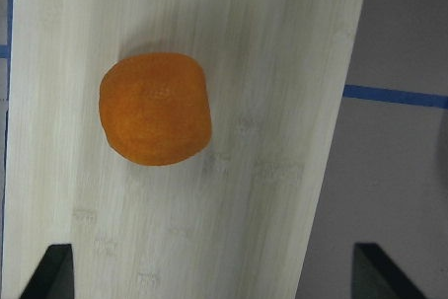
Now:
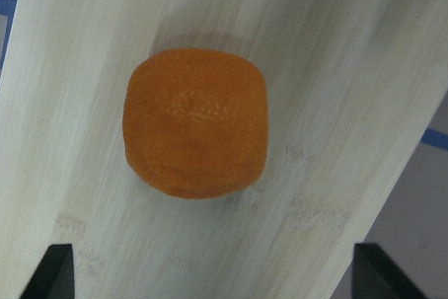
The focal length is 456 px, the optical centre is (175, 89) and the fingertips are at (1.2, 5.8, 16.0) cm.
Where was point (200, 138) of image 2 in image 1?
[153, 113]
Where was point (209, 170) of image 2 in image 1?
[166, 135]
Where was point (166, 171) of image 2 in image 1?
[135, 143]
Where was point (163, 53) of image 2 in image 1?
[121, 61]
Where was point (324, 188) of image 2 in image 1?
[277, 147]
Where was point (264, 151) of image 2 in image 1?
[207, 116]
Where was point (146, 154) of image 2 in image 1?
[119, 132]
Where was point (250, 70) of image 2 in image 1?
[185, 60]
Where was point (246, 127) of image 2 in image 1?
[184, 99]
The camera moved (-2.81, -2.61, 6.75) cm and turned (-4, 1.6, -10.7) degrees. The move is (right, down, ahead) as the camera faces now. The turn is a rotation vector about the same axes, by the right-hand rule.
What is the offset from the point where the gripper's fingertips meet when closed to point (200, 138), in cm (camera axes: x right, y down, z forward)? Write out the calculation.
In image 1: (153, 113)
Lens distortion: small
Without the rotation = (153, 113) rotated by (4, -1.6, 10.7) degrees = (139, 76)
Disparity in y = 76 - 138 = -62 px
Pixels from centre = 76 - 89 = -13 px
Depth = (focal length × move down - pixels from centre × move ahead) / disparity = (456 × (-2.61) - (-13) × 6.75) / (-62) = (-1190.16 - (-87.75)) / (-62) = -1102.41 / (-62) = 17.8 cm
Right of the camera = (x - centre x) × depth / focal length = (200 - 175) × 17.8 / 456 = 1.0 cm
Down from the camera = (y - centre y) × depth / focal length = (138 - 89) × 17.8 / 456 = 1.9 cm
Offset = (right, down, depth) - fingertips = (1.0, 1.9, 17.8) - (1.2, 5.8, 16.0) = (-0.2, -3.9, 1.8) cm
Between the fingers? no
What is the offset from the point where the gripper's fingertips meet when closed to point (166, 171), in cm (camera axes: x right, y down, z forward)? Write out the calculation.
In image 1: (135, 143)
Lens distortion: small
Without the rotation = (135, 143) rotated by (4, -1.6, 10.7) degrees = (116, 102)
Disparity in y = 102 - 171 = -69 px
Pixels from centre = 102 - 89 = 13 px
Depth = (focal length × move down - pixels from centre × move ahead) / disparity = (456 × (-2.61) - 13 × 6.75) / (-69) = (-1190.16 - 87.75) / (-69) = -1277.91 / (-69) = 18.5 cm
Right of the camera = (x - centre x) × depth / focal length = (166 - 175) × 18.5 / 456 = -0.4 cm
Down from the camera = (y - centre y) × depth / focal length = (171 - 89) × 18.5 / 456 = 3.3 cm
Offset = (right, down, depth) - fingertips = (-0.4, 3.3, 18.5) - (1.2, 5.8, 16.0) = (-1.6, -2.5, 2.5) cm
Between the fingers? no
